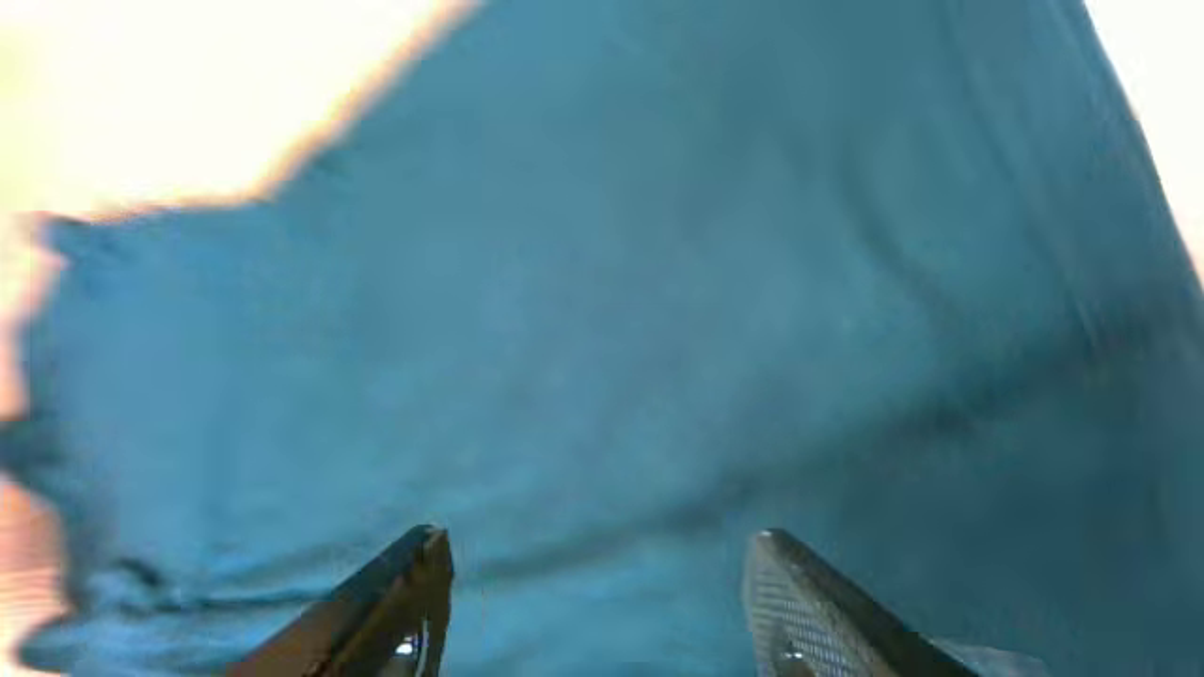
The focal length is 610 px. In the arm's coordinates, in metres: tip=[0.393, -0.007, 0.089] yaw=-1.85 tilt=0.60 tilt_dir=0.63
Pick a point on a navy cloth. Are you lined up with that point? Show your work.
Navy cloth: pixel (721, 273)
Going straight down, the gripper lands at: (757, 433)
Error right in the image ≈ -0.013 m
Error up in the image ≈ 0.047 m
Image right, in the arm's axes = (cos(yaw), sin(yaw)) = (cos(-1.85), sin(-1.85)) = (-0.276, -0.961)
Image up, in the arm's axes = (-sin(yaw), cos(yaw)) = (0.961, -0.276)
Move = error right × image right + error up × image up = -0.013 × (-0.276, -0.961) + 0.047 × (0.961, -0.276) = (0.049, 0.000) m
Target = tip + move = (0.393, -0.007) + (0.049, 0.000) = (0.442, -0.007) m
Distance to move = √(0.049² + 0.000²) = 0.049 m
Lined up (within 0.02 m)? 0.049 ≥ 0.02, so no
